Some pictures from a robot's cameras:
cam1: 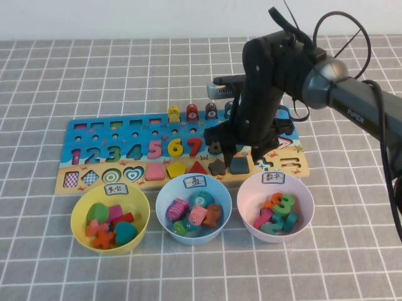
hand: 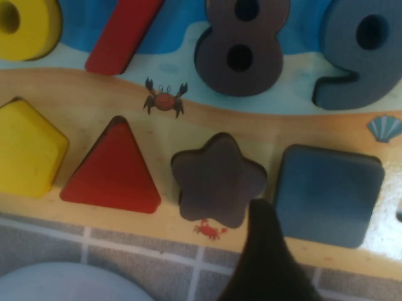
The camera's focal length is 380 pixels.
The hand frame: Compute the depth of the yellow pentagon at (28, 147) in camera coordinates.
14.4 cm
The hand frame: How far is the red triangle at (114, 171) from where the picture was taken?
14.6 cm
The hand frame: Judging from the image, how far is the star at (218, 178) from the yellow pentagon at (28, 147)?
7.2 cm
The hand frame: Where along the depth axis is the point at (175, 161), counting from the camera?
14.3 cm
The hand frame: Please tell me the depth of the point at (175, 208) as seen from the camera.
15.3 cm
